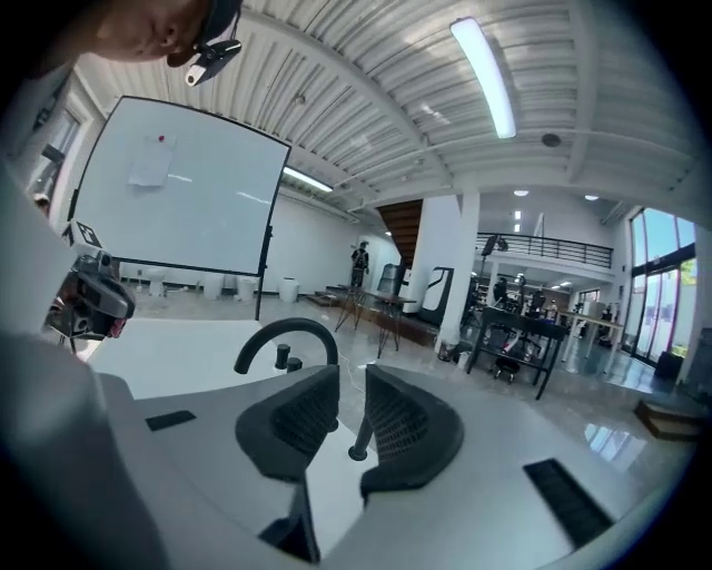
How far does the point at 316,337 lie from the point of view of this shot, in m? 2.239 m
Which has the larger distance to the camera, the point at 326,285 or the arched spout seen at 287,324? the point at 326,285
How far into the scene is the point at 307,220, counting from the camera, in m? 4.489 m
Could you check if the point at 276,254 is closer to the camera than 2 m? no
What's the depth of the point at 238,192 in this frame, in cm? 81.3 cm
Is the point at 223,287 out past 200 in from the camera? no
